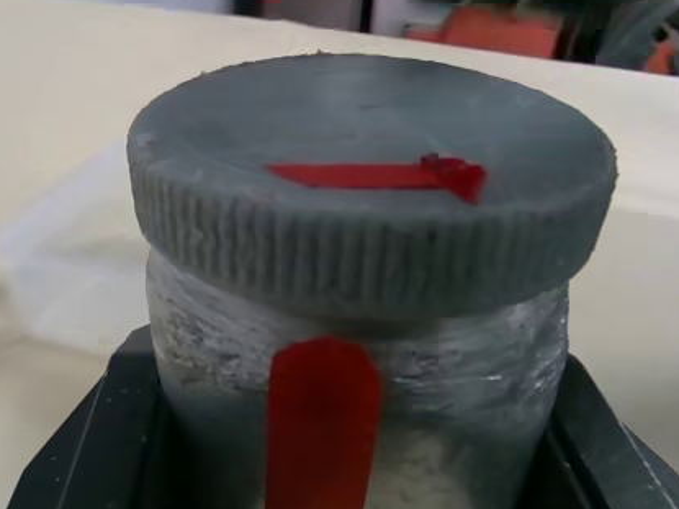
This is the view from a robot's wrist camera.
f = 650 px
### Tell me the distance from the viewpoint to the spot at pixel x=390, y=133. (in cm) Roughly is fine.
roughly 7 centimeters

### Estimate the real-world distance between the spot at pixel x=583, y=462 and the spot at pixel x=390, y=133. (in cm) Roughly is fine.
roughly 4 centimeters

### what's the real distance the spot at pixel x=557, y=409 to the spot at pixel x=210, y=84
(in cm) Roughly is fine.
roughly 5 centimeters

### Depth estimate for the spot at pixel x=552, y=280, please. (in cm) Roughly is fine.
roughly 6 centimeters

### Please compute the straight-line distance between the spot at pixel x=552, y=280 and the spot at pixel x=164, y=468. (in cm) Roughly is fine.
roughly 4 centimeters

